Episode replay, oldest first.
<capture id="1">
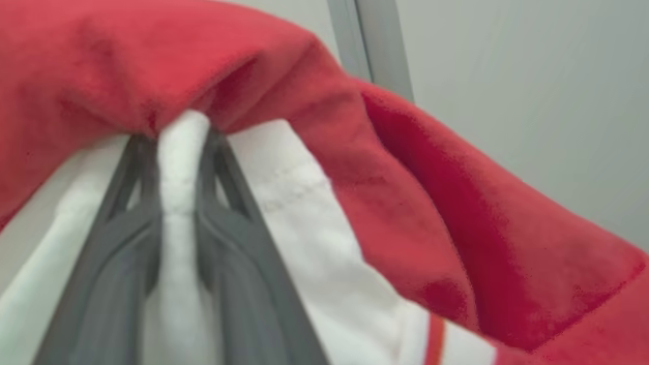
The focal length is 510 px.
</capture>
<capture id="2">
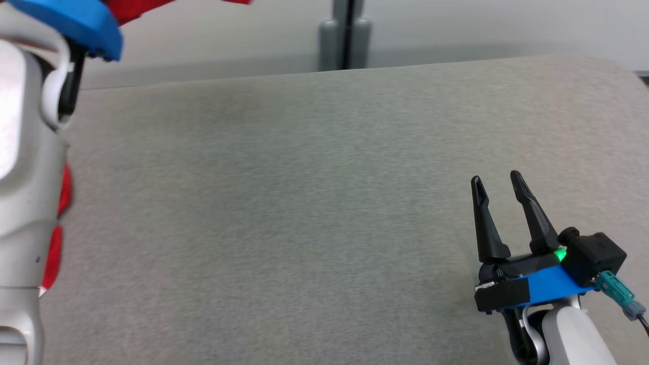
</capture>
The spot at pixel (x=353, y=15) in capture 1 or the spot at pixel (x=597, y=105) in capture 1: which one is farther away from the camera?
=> spot at pixel (x=597, y=105) in capture 1
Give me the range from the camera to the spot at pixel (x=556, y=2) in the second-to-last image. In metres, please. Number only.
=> 0.583
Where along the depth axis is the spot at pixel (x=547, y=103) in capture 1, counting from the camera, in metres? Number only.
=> 0.616
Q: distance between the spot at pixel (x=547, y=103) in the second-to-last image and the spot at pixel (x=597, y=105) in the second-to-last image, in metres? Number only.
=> 0.065
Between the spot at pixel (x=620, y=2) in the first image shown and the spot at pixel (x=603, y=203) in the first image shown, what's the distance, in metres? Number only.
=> 0.227
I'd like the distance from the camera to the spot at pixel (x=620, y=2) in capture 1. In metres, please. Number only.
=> 0.611
